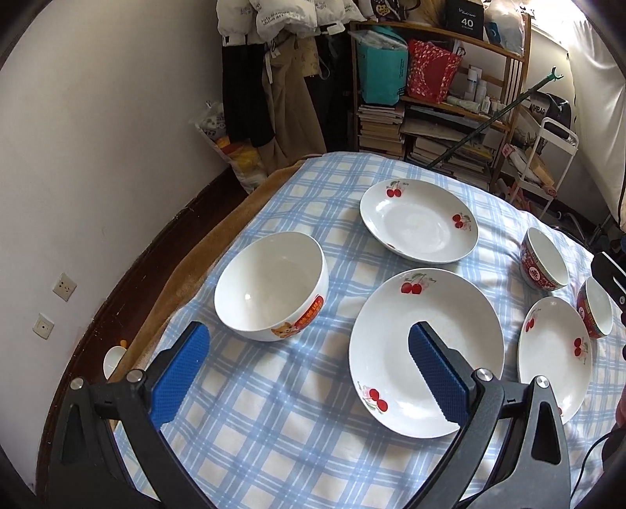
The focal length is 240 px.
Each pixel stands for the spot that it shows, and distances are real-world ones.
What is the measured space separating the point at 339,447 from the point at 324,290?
16.7 cm

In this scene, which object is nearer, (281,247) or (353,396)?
(353,396)

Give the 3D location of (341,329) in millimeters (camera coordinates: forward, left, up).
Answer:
(257, -35, -83)

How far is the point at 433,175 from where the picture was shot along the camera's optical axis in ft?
1.417

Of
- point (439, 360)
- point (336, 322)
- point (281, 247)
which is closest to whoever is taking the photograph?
point (439, 360)

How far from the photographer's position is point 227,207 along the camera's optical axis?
3.801 feet

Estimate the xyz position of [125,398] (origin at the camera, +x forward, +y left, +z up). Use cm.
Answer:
(4.9, 5.8, -4.5)

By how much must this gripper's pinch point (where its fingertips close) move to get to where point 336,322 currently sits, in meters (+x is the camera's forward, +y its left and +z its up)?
(0.134, -0.031, -0.042)

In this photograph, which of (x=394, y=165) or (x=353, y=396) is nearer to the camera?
(x=353, y=396)

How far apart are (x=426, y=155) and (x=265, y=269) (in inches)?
37.36

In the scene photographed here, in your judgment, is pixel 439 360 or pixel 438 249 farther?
pixel 438 249

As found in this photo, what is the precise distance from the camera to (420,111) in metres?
0.806

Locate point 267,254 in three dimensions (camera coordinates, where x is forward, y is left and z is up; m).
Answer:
(0.306, 0.055, 0.001)

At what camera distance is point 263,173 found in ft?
3.506

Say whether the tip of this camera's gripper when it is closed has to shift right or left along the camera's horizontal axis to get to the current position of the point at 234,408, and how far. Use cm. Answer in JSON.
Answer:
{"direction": "left", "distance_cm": 8.1}

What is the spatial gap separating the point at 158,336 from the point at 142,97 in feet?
2.869

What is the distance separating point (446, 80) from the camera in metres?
0.624

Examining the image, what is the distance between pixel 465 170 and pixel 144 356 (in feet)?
4.121

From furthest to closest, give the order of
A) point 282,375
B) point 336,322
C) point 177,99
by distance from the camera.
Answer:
1. point 177,99
2. point 336,322
3. point 282,375

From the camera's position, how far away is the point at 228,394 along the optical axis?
222 mm

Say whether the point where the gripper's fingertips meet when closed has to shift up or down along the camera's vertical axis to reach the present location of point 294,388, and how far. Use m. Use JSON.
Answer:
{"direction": "down", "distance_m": 0.106}

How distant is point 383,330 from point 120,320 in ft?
3.575

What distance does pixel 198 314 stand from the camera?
0.975 feet

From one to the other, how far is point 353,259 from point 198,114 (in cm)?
97.1

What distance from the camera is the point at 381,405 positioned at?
19.9 cm

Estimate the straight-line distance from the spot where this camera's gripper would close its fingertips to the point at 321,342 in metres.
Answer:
0.139

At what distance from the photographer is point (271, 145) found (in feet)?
3.143
